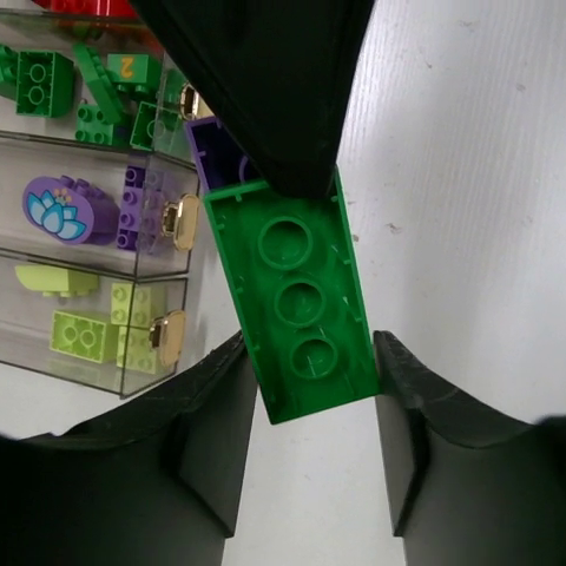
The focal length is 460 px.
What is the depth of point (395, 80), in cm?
31.0
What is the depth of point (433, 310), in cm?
31.6
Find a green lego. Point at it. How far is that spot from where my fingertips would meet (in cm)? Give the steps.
Where the fingertips would meet: at (313, 340), depth ~ 14.9 cm
Green lego: at (287, 252), depth ~ 11.6 cm
Ahead = object depth - fingertip depth = 11.6 - 14.9 = -3.3 cm
Right of the fingertips ~ -0.5 cm
Down from the fingertips ~ -2.5 cm
Distance = sqrt(ahead**2 + right**2 + down**2) = sqrt((-3.3)**2 + (-0.5)**2 + (-2.5)**2) = 4.2 cm
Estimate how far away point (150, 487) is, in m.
0.067
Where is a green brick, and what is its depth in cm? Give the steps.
Position in the image: (46, 73)
Opposite edges: (43, 115), (47, 51)
Span in pixels = sqrt((47 - 43)**2 + (115 - 51)**2) = 64 px
True span ~ 4.6 cm
Depth = focal length * true span / span in pixels = 460 * 4.6 / 64 = 33.1 cm
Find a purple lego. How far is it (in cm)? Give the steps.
Position in the image: (70, 209)
Opposite edges: (23, 201), (116, 220)
Span in pixels = sqrt((116 - 23)**2 + (220 - 201)**2) = 95 px
True span ~ 6.7 cm
Depth = focal length * true span / span in pixels = 460 * 6.7 / 95 = 32.4 cm
